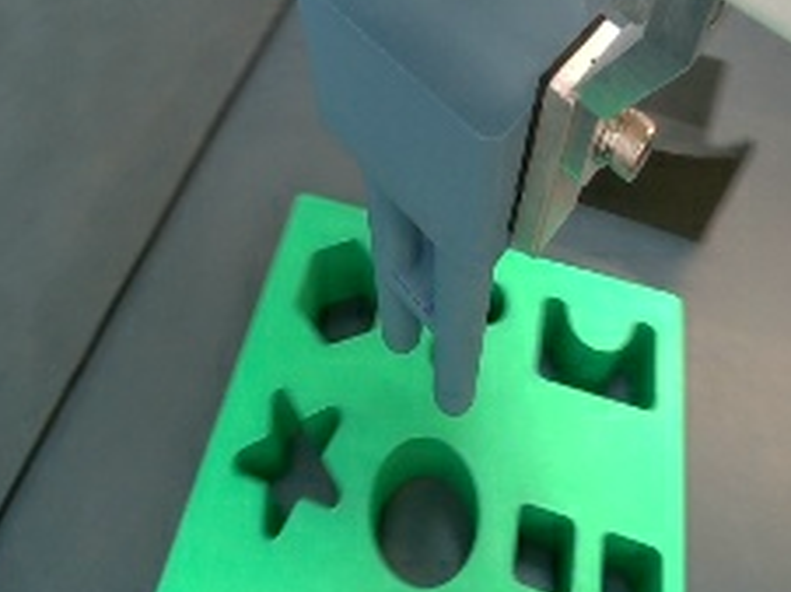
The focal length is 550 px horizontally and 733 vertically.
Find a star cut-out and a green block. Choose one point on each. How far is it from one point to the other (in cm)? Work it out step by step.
Star cut-out: at (288, 464), depth: about 31.7 cm
Green block: at (568, 464), depth: about 26.6 cm
Difference across the image: about 14.8 cm
Depth difference = 31.7 - 26.6 = 5.1 cm
Straight-line distance = sqrt(difference across the image^2 + depth difference^2) = sqrt(14.8^2 + 5.1^2) = 15.7 cm
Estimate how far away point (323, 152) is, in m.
0.423
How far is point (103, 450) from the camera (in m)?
0.328
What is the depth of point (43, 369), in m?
0.330
